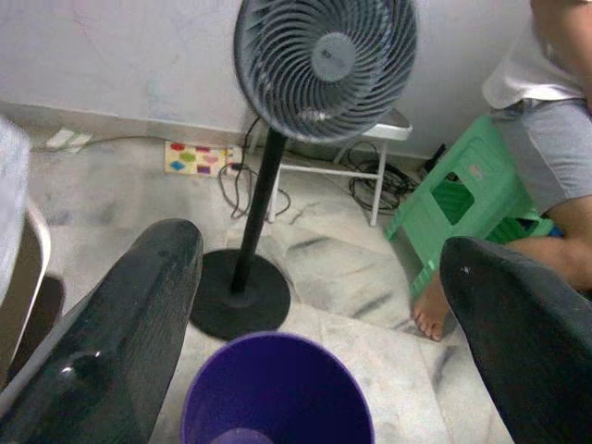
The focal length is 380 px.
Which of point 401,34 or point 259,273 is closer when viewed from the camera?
point 401,34

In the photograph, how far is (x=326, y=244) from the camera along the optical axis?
4.055 feet

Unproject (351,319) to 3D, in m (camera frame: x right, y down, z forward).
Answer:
(0.151, 0.263, 1.052)

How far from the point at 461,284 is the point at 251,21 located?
0.472 meters

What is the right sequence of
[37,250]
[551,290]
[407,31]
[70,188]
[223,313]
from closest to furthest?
[551,290] < [37,250] < [407,31] < [223,313] < [70,188]

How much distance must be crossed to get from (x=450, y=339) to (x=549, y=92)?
27.66 inches

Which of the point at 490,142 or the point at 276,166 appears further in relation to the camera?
the point at 490,142

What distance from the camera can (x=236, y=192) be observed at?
1.280 metres

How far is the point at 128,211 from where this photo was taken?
3.558 feet

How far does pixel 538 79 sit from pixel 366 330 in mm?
745

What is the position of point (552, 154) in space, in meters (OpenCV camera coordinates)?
(0.545, -0.152, 0.798)

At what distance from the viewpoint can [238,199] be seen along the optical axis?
1.261 meters

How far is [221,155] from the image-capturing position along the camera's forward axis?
140.3 centimetres

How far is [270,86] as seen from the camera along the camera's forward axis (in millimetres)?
526

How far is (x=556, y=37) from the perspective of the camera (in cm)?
78.9

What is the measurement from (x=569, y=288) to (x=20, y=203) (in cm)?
27.0

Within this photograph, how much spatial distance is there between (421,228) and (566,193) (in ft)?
1.539

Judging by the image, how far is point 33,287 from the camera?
306 mm

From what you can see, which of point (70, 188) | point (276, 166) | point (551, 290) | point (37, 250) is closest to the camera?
point (551, 290)

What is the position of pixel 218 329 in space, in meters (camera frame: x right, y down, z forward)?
(-0.187, 0.246, 0.890)

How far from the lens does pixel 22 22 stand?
1.037m

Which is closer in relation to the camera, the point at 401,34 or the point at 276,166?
the point at 401,34

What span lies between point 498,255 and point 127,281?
7.6cm
